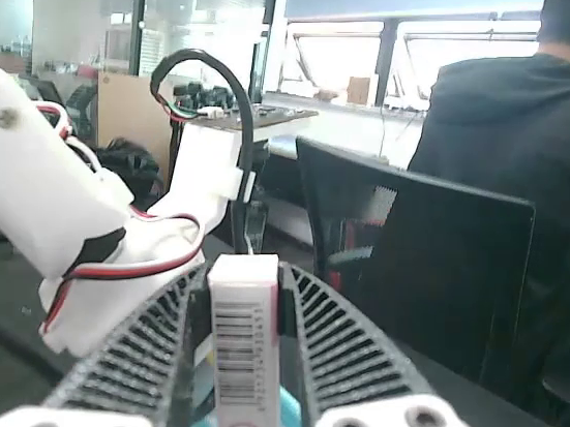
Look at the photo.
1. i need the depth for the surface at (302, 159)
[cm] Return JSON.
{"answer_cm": 87.1}
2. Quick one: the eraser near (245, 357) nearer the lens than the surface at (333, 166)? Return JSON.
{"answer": true}
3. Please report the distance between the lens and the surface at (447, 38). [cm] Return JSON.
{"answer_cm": 238.8}
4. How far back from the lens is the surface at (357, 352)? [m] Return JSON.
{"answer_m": 0.095}
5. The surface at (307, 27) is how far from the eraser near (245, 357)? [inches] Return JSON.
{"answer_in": 117.4}
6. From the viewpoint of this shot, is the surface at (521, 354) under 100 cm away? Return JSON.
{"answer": true}
